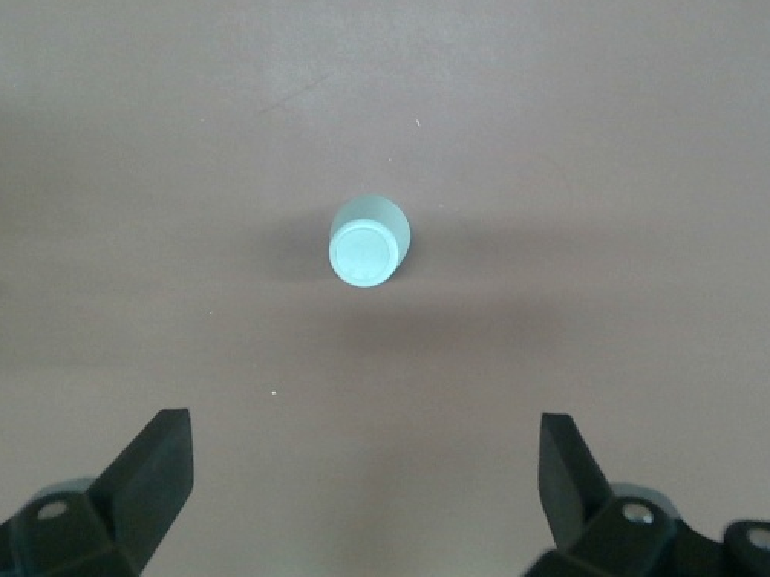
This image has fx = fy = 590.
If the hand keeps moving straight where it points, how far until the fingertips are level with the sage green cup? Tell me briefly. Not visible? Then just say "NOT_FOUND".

313 millimetres.

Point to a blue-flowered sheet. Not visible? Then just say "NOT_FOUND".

NOT_FOUND

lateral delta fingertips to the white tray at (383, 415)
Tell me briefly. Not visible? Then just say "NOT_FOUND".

NOT_FOUND

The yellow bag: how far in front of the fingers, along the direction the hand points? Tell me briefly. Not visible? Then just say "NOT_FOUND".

NOT_FOUND

